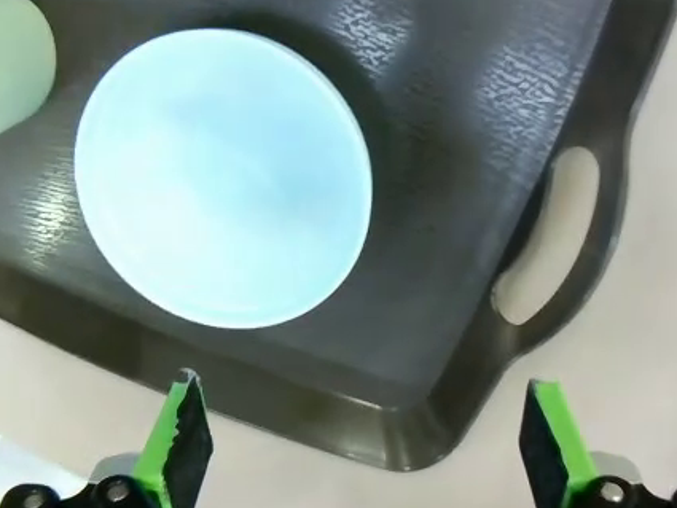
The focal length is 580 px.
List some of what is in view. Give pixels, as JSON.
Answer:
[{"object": "small round light blue bowl", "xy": [225, 199]}]

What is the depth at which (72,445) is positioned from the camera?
0.368 meters

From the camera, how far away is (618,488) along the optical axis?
9.3 cm

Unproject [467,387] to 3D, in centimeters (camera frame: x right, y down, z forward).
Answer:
(6.3, 6.6, 27.4)

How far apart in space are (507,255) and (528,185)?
0.034 meters

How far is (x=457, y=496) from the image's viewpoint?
1.066ft

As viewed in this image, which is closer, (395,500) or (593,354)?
(593,354)

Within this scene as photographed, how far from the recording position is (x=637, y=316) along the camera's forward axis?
245 mm

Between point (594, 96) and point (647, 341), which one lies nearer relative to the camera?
point (594, 96)

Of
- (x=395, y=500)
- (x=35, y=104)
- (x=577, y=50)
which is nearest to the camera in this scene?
(x=577, y=50)

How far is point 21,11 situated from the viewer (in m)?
0.218

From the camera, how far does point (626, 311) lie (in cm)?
24.6

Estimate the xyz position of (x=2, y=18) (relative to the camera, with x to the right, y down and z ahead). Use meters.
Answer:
(-0.142, -0.098, 0.202)

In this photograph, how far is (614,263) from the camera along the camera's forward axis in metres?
0.237

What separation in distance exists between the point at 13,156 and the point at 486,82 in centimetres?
24.9

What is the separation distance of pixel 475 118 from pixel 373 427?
0.162 meters

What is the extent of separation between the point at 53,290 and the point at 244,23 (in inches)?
7.52

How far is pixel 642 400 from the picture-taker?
0.264m
